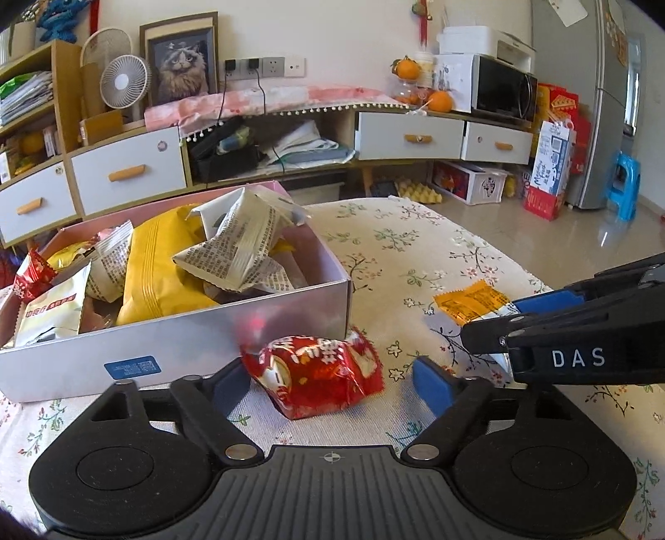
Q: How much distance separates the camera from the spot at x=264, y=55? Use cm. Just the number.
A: 90.9
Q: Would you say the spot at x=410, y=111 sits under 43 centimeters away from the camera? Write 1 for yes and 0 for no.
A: 0
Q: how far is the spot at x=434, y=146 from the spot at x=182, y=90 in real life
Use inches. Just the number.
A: 38.0
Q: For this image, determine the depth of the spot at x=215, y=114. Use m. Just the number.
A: 0.754
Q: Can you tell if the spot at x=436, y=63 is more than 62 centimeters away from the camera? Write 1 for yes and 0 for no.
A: 1
